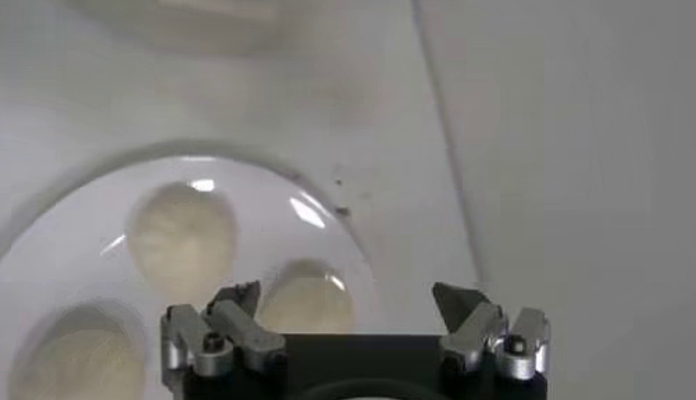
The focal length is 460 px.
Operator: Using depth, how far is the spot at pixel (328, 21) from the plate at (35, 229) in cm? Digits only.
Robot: 35.0
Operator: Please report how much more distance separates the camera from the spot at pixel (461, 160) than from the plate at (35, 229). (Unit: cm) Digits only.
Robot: 22.3
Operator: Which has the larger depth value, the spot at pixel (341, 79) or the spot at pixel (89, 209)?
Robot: spot at pixel (341, 79)
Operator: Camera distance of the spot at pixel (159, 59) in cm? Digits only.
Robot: 40.3
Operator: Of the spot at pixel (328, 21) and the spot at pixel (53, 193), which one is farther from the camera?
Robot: spot at pixel (328, 21)
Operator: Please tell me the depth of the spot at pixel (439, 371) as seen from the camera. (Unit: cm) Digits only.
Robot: 14.9
